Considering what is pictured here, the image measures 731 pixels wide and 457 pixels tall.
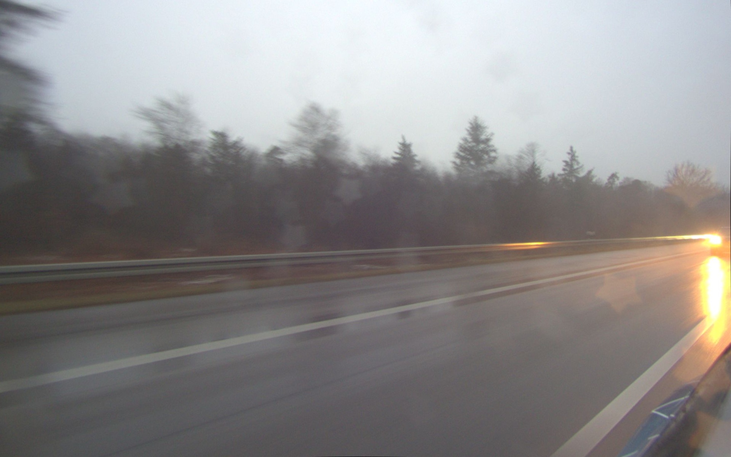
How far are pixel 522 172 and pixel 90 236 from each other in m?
44.3

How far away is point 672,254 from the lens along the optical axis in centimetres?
2098

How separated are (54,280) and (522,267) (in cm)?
1317

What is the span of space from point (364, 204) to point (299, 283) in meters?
25.7

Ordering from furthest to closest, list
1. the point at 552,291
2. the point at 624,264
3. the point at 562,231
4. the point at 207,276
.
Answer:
the point at 562,231 → the point at 207,276 → the point at 624,264 → the point at 552,291

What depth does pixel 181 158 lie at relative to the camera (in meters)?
52.3

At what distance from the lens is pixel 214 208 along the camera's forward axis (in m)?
48.2

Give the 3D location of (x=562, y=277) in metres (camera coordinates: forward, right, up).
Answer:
(11.18, 5.96, -1.52)

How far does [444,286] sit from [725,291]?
264 inches

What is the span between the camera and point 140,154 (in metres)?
48.0

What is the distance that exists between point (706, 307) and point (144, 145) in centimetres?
5280

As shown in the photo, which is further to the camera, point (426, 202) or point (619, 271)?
point (426, 202)

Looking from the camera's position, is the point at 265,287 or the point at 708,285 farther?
the point at 708,285

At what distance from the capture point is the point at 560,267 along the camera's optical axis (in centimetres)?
1398

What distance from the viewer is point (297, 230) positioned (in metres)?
35.1

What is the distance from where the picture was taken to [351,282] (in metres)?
11.0

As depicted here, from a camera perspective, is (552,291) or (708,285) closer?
(552,291)

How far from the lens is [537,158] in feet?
199

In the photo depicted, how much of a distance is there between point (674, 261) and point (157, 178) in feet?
131

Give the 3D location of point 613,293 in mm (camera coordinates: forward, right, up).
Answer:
(8475, 5666, -1502)

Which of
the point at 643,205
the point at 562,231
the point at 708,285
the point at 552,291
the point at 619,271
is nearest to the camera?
the point at 552,291

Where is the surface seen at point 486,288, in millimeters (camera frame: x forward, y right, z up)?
(9083, 3020, -1485)

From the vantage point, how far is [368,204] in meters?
34.8
